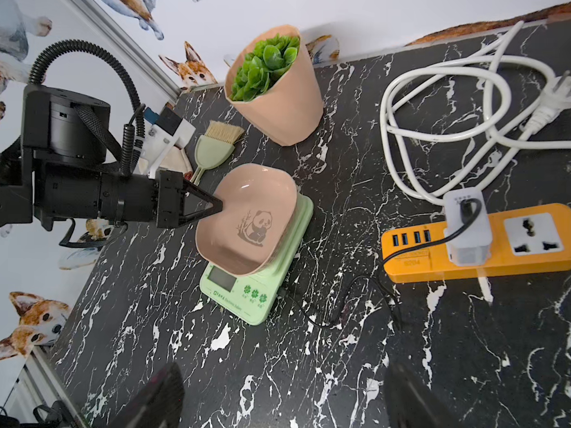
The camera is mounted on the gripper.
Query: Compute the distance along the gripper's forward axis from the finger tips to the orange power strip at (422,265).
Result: The orange power strip at (422,265) lies ahead of the gripper tips, along the gripper axis, by 0.167 meters.
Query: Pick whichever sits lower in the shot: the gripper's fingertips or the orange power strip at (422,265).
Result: The gripper's fingertips are lower in the shot.
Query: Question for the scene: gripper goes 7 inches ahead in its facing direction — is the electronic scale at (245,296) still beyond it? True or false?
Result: true
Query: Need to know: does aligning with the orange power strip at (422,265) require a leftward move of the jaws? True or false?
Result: false
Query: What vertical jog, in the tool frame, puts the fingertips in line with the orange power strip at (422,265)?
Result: The up/down move of the end effector in its own frame that lines it up with the orange power strip at (422,265) is 0.076 meters down.
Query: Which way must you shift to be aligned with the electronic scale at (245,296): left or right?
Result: Horizontally, the electronic scale at (245,296) is offset from the gripper to the left.
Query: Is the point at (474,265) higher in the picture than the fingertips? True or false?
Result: True.
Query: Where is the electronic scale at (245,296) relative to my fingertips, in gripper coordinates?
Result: The TCP reaches the electronic scale at (245,296) after a tool-frame translation of 0.055 meters left, 0.165 meters down and 0.226 meters forward.
